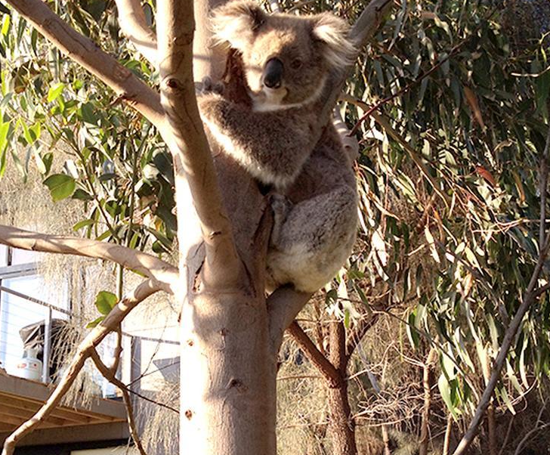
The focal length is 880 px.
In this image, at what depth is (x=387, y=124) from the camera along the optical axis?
2126mm

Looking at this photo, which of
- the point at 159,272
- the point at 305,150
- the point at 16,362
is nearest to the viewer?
the point at 159,272

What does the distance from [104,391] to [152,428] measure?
5.26 feet

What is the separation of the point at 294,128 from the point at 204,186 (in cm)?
72

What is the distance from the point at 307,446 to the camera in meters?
5.10

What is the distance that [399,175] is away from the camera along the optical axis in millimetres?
3052

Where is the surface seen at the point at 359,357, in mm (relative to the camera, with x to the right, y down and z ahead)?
(448, 683, 4656)

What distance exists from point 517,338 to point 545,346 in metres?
0.10

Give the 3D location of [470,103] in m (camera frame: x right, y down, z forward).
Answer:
(0.57, -0.36, 2.55)

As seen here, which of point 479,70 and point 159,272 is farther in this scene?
point 479,70

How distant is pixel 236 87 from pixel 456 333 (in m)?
1.16

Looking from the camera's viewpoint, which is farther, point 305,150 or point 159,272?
point 305,150

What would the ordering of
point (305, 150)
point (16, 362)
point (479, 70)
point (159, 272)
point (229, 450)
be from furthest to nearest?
point (16, 362)
point (479, 70)
point (305, 150)
point (159, 272)
point (229, 450)

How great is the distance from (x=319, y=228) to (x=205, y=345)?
0.58 metres

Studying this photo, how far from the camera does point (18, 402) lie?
6.50 metres

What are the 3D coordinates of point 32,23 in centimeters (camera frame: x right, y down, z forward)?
(-36, -30, 131)

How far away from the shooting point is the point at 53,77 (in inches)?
116

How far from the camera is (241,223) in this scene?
1346mm

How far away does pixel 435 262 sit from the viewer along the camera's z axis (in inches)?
141

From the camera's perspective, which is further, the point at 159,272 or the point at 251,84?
the point at 251,84

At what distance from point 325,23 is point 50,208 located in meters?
4.08

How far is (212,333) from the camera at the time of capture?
122 cm

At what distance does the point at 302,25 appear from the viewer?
1.92 metres
